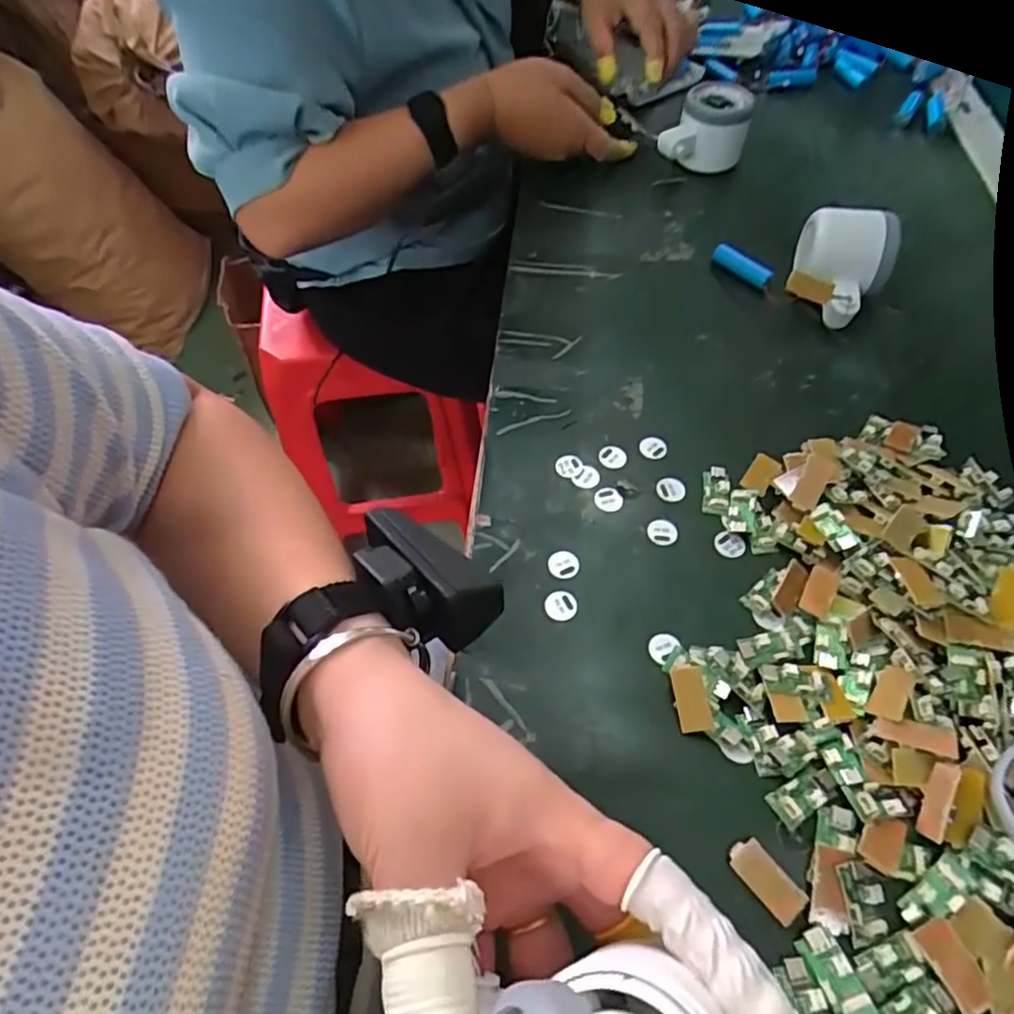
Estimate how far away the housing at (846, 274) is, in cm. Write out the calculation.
Edge pixels: (839, 206), (839, 330)
Actual size ≈ 9.4 cm
Apparent size = 330 − 206 = 124 px
Focal length ≈ 640 px
Distance from the camera = focal length × actual size ÷ apparent size = 640 × 9.4 ÷ 124 = 48.5 cm
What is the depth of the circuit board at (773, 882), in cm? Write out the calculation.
Edge pixels: (733, 845), (799, 917)
Actual size ≈ 4.1 cm
Apparent size = √((799 − 733)² + (917 − 845)²) = 98 px
Distance from the camera = focal length × actual size ÷ apparent size = 640 × 4.1 ÷ 98 = 26.8 cm
